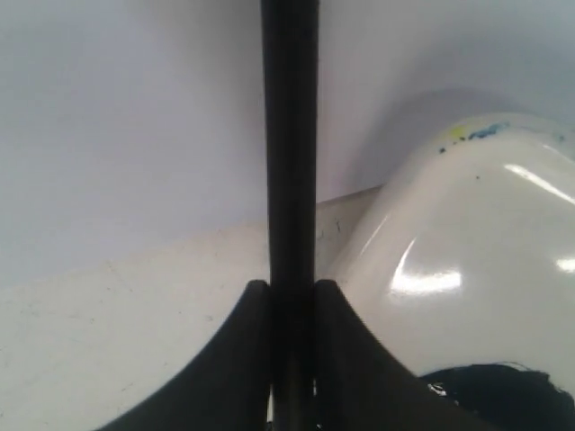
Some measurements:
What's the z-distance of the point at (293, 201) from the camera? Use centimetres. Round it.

9 centimetres.

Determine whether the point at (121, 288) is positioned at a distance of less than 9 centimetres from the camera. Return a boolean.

False

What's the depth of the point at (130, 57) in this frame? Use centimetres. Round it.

12 centimetres.

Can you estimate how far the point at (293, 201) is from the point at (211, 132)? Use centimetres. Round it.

5 centimetres.

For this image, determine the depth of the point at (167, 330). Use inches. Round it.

6 inches.

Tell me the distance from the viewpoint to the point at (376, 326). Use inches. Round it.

6 inches.

